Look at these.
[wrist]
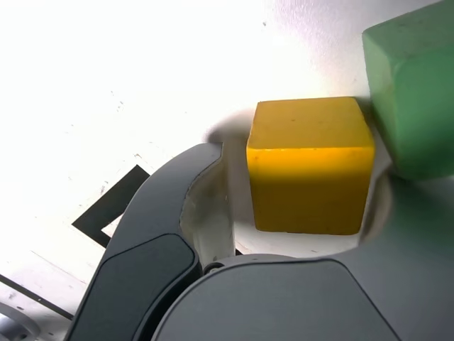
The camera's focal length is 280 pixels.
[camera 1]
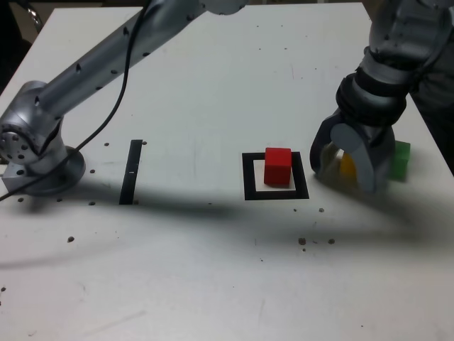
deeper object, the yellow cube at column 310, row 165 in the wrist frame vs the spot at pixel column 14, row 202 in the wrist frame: spot at pixel column 14, row 202 in the wrist frame
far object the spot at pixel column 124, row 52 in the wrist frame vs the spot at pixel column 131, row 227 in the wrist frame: spot at pixel column 124, row 52 in the wrist frame
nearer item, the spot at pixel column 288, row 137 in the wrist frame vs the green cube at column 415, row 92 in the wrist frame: green cube at column 415, row 92 in the wrist frame
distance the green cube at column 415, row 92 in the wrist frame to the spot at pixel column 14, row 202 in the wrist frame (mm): 261
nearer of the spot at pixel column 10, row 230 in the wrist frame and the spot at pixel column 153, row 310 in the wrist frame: spot at pixel column 153, row 310 in the wrist frame
